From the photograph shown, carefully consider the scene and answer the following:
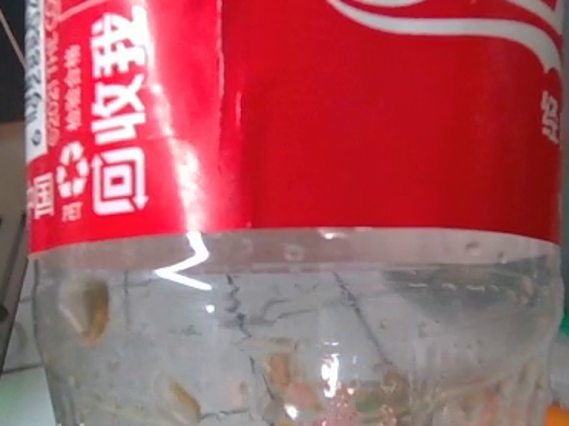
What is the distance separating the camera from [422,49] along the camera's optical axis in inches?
2.27

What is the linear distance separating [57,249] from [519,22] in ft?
0.173

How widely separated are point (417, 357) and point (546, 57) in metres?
0.035

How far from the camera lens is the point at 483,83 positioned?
6.0 centimetres

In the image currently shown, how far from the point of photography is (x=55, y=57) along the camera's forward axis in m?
0.064

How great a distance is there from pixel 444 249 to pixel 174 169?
0.026m

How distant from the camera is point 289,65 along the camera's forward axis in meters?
0.056

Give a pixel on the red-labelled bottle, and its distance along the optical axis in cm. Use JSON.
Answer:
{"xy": [304, 108], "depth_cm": 5.5}

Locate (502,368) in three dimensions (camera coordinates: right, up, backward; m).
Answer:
(0.021, -0.015, -0.058)

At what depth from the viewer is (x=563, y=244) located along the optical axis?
42.4cm

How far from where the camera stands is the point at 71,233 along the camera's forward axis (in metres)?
0.061

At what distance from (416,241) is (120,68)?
0.108 feet

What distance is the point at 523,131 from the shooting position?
6.2 cm

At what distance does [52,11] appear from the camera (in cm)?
6.5

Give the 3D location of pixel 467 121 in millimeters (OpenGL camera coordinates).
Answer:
(17, 9, -58)
